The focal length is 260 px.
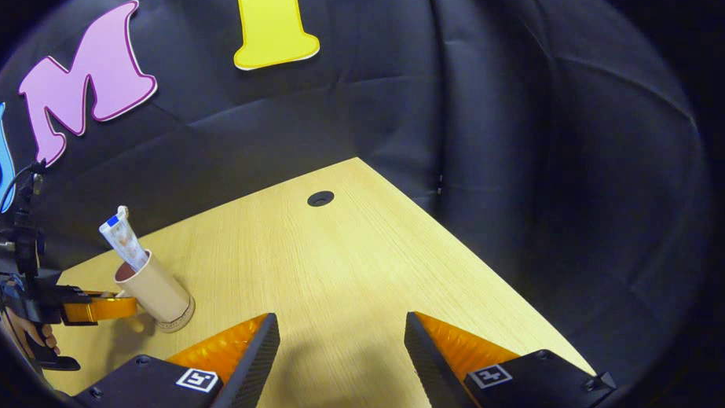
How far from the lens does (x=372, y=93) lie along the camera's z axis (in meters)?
0.513

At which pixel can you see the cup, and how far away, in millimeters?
(155,287), 234 millimeters

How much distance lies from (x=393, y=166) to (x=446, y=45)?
0.361 metres

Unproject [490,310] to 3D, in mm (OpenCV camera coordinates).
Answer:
(141, 128, 226)

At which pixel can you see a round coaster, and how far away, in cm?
(179, 324), 25.1 cm

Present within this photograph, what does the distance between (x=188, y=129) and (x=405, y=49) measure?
1.609 feet

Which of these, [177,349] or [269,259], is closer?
[177,349]

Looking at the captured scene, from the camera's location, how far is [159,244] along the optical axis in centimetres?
44.4

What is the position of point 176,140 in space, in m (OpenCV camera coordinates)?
(-0.364, -0.148, 0.388)

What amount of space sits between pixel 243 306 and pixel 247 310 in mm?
11

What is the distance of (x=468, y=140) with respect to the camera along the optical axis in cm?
49.8

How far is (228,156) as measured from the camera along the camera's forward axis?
47.2 cm

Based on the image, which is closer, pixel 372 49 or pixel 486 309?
pixel 486 309

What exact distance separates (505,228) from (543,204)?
117 mm

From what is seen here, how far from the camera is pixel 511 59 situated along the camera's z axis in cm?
35.9

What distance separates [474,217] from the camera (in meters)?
0.565

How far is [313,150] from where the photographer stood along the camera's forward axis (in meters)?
0.559

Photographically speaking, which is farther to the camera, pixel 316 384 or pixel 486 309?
pixel 486 309

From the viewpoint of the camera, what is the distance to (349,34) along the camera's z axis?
40.4 centimetres
